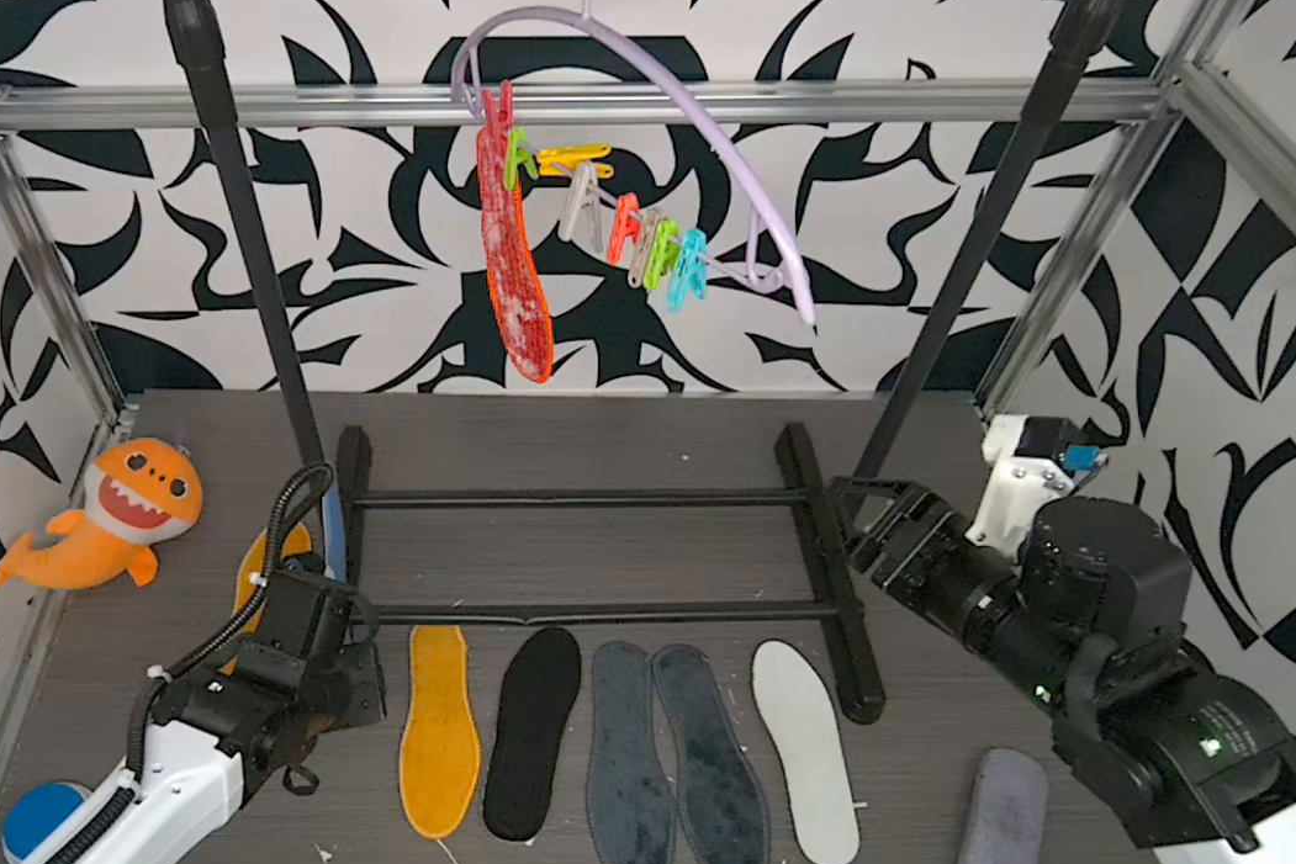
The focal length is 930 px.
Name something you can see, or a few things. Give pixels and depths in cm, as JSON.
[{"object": "black foam insole", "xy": [543, 682], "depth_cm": 97.9}, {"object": "orange shark plush toy", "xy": [144, 493], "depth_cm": 102.5}, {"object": "grey fabric case", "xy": [998, 852], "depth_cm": 83.5}]
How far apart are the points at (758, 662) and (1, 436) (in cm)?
85.6
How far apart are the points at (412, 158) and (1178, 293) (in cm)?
80.4
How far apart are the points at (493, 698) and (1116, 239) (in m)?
0.862
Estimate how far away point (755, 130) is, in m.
0.986
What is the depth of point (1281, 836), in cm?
42.6
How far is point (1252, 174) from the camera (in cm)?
82.0
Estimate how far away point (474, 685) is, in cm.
97.9
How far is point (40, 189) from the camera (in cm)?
103.1
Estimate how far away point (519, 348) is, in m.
0.890
